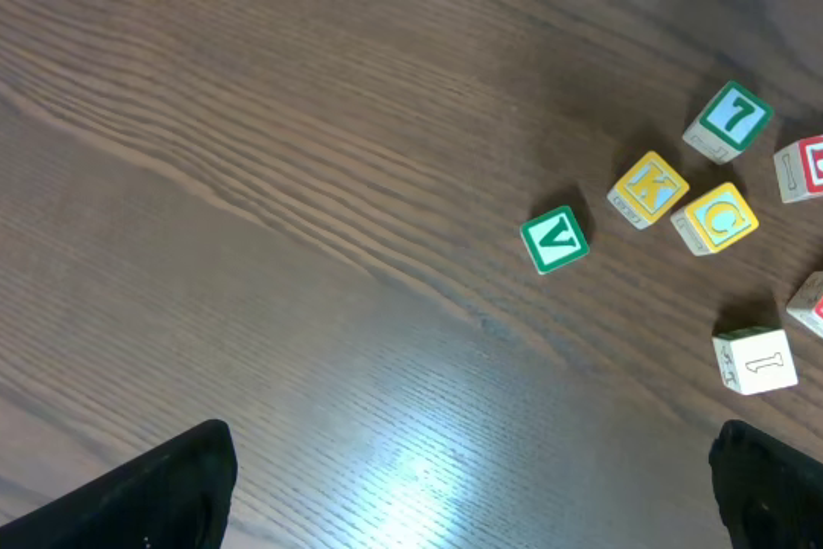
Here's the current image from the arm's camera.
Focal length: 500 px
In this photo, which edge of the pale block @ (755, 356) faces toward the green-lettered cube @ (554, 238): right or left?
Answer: Left.
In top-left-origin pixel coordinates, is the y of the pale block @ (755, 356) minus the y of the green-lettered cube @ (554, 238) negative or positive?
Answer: Positive.
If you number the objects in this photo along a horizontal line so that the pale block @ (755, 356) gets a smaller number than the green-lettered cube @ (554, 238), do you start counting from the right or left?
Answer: Right.
